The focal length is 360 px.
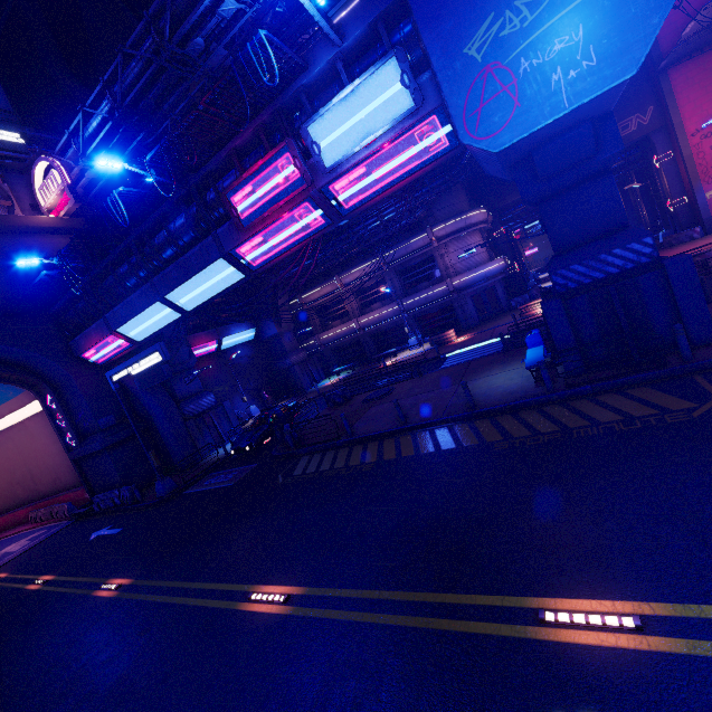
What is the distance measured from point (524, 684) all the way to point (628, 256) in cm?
1196

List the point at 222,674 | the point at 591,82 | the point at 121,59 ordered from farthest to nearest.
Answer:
the point at 121,59
the point at 591,82
the point at 222,674

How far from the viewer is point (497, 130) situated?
31.1ft

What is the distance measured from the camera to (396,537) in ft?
26.9

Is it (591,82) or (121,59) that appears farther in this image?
(121,59)

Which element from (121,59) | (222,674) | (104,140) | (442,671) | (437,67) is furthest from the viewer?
(104,140)

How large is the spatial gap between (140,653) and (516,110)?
15.7m

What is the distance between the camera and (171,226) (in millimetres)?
16170

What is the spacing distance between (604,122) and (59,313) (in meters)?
28.1

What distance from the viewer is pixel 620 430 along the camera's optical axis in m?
8.59

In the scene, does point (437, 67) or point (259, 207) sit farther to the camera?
point (259, 207)

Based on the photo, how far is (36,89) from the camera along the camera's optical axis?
125ft

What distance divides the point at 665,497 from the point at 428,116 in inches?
429

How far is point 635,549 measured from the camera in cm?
553

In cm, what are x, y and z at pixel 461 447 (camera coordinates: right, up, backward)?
(326, -285, -1109)

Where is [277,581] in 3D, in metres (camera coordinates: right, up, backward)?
(-1.84, -5.31, -8.38)

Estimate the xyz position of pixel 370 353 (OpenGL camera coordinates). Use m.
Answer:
(1.48, 0.21, -36.66)

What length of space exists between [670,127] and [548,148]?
2797 centimetres

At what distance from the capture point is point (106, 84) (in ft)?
69.6

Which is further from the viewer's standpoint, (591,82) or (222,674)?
(591,82)

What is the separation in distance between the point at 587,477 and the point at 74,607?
50.4 feet

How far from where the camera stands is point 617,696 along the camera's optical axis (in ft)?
12.9

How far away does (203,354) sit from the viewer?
3151 cm
